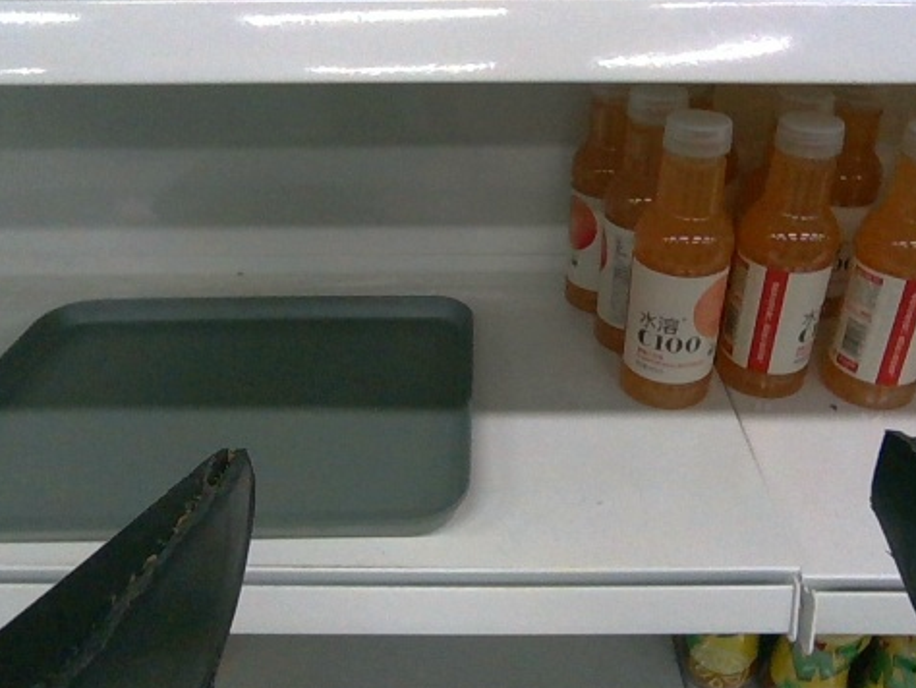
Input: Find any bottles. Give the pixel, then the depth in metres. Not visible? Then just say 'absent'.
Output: (787, 271), 0.492 metres
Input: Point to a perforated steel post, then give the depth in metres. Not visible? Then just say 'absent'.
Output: absent
